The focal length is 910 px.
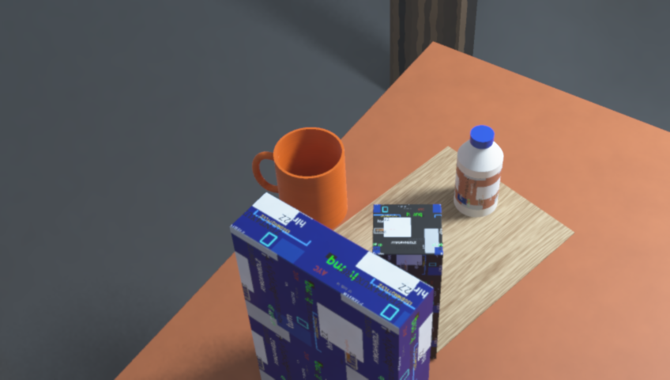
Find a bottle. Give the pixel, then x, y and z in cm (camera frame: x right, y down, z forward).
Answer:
(478, 173), at (18.2, -2.1, 115.4)

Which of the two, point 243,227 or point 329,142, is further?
point 329,142

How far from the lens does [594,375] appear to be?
1.053m

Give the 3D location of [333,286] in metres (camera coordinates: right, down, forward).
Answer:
(-0.002, 0.085, 0.803)

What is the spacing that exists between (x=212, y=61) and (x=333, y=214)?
5.904ft

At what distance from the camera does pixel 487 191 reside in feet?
3.870

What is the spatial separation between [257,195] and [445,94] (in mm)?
1198

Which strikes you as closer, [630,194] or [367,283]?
[367,283]

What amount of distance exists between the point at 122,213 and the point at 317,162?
137.3cm

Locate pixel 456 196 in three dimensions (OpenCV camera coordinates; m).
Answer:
(0.162, 0.009, 1.216)

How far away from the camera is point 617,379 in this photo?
1048 mm

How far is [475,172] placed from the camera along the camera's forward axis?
1154 millimetres

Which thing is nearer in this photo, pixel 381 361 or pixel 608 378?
pixel 381 361

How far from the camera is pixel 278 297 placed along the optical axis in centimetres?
88.7

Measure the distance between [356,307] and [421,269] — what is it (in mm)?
168

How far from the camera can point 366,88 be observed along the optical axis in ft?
9.124

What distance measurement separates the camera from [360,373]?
0.877m

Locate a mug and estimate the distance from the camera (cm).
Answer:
[309, 161], 123.6 cm

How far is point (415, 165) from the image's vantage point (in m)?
1.288
